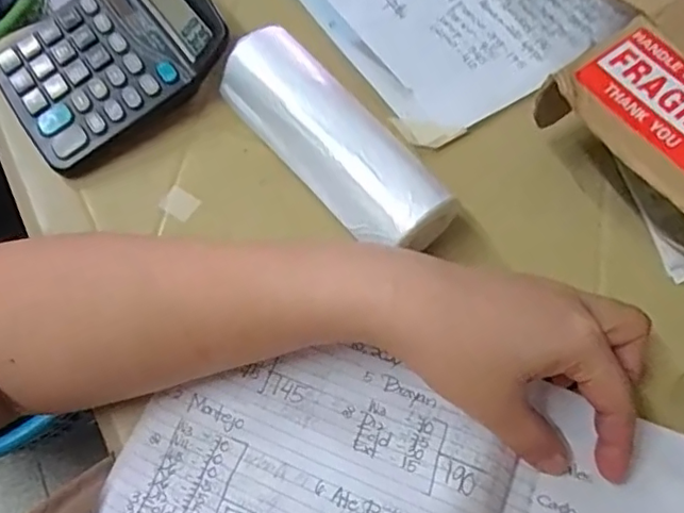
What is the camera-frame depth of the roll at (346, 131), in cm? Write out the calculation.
Opposite edges: (234, 46), (432, 242)
Real size parallel to the image plane: about 16.4 cm
Size in the image = sqrt((432 - 234)^2 + (242 - 46)^2) = 279 px
Focal length: about 590 px
Depth = focal length * real size / size in the image = 590 * 16.4 / 279 = 34.7 cm
